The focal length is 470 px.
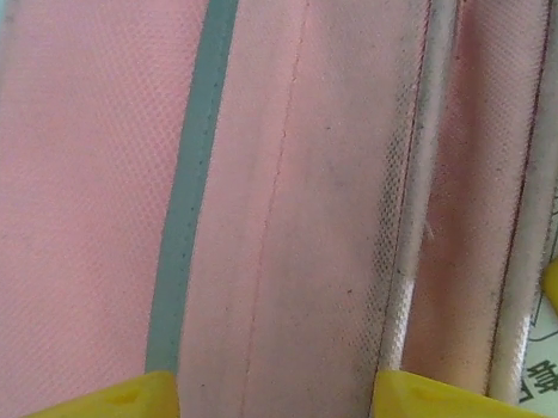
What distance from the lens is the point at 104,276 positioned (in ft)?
0.450

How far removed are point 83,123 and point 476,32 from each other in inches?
4.49

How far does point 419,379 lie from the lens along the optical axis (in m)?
0.084

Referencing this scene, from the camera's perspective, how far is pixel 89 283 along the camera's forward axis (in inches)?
5.43

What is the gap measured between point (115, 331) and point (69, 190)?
4.6 centimetres

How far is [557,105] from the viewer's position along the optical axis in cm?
9.8

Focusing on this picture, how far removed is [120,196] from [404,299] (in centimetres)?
8.7

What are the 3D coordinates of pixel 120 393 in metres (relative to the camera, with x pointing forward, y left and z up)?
(0.080, 0.028, -0.032)

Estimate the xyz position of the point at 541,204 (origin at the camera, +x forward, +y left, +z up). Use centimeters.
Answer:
(9.7, -5.4, 0.1)

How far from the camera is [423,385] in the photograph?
8.2 cm

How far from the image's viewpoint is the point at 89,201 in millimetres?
142

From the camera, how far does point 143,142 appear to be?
136 millimetres

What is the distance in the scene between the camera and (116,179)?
139 millimetres

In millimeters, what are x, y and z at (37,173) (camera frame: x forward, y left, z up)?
(149, 78, 11)

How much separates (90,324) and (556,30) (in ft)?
0.456

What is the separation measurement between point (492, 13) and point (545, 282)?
60mm

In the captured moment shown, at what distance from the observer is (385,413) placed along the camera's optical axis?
0.276 ft

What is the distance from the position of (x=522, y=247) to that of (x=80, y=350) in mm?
119
